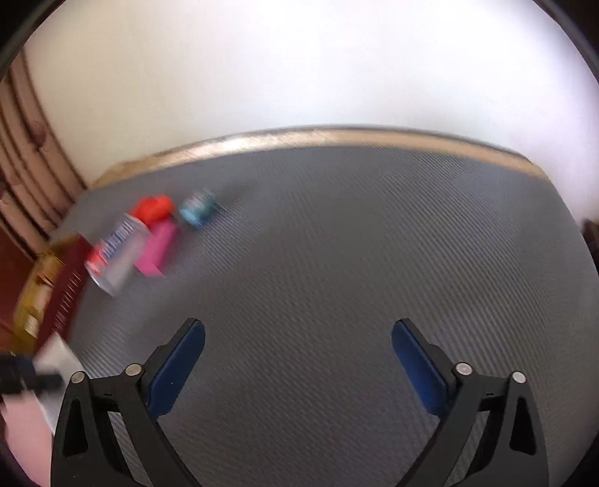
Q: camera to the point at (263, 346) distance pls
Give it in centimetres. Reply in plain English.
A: From where the picture was taken, the point at (263, 346) is about 15.3 cm away.
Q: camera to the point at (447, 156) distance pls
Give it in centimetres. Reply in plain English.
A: From where the picture was taken, the point at (447, 156) is about 25.4 cm away.
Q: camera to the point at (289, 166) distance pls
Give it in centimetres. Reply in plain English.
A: From where the picture was taken, the point at (289, 166) is about 28.2 cm away.
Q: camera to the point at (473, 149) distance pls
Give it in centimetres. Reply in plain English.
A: From where the picture was taken, the point at (473, 149) is about 25.9 cm away.
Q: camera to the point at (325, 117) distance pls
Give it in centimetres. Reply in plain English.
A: From where the picture was taken, the point at (325, 117) is about 34.7 cm away.
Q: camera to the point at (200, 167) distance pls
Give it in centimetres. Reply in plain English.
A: From where the picture was taken, the point at (200, 167) is about 33.6 cm away.
